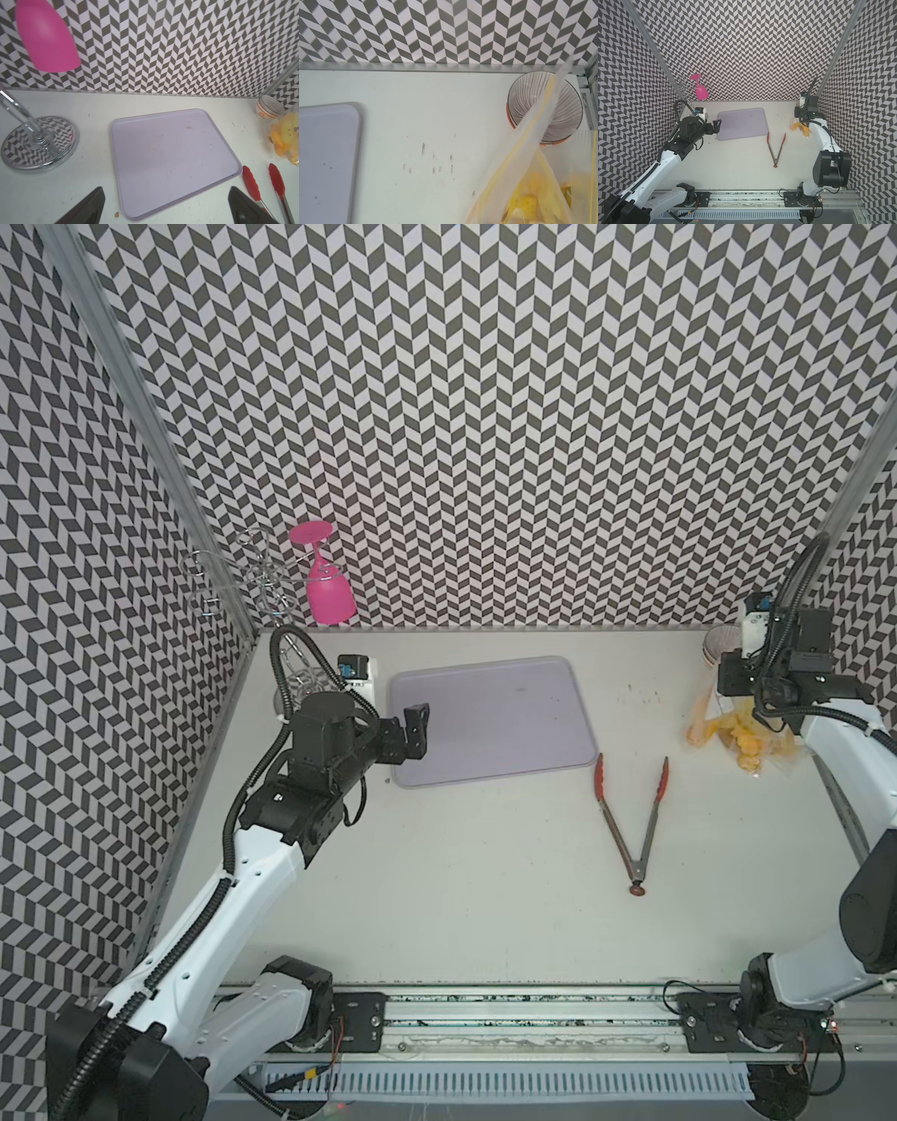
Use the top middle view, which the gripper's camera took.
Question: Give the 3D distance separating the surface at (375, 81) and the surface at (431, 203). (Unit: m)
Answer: 0.263 meters

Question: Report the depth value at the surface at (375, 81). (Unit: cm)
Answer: 42.0 centimeters

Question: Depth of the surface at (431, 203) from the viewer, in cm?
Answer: 29.3 centimeters

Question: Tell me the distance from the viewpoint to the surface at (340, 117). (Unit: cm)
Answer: 37.8 centimeters

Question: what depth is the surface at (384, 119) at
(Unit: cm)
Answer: 37.2 centimeters

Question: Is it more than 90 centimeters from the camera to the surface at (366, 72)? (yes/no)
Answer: no

